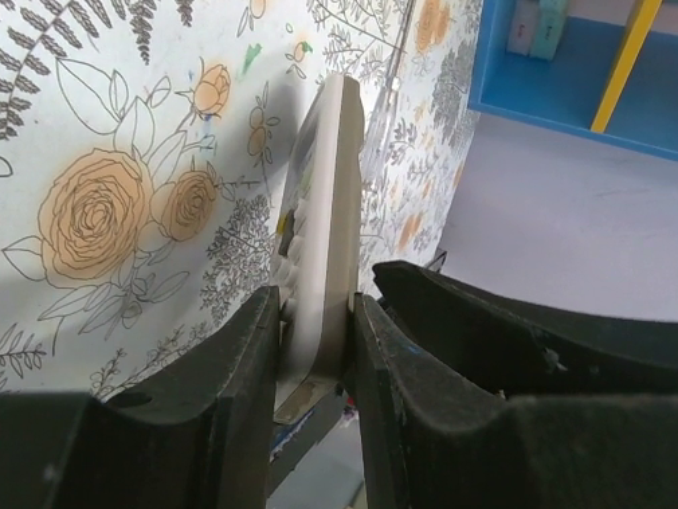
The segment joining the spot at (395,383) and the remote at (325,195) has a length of 87 millimeters.
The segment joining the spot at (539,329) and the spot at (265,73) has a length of 133 millimeters.
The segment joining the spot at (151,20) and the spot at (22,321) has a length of 85 millimeters.
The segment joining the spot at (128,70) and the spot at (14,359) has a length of 81 millimeters.
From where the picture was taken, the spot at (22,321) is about 132 millimeters away.
